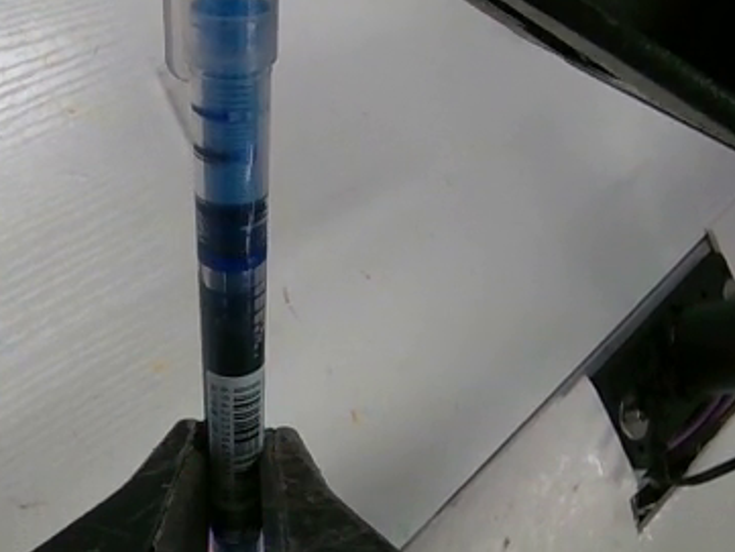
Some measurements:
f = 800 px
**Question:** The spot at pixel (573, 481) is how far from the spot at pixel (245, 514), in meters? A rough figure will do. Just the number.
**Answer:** 0.38

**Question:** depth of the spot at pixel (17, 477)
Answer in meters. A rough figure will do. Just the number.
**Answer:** 0.27

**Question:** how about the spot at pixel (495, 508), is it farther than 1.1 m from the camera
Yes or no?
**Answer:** No

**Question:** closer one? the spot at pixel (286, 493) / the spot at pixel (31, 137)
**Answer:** spot at pixel (286, 493)

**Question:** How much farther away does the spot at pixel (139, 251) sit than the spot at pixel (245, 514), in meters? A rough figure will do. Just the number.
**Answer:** 0.20

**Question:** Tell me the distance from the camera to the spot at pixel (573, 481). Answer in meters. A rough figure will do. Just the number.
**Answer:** 0.48

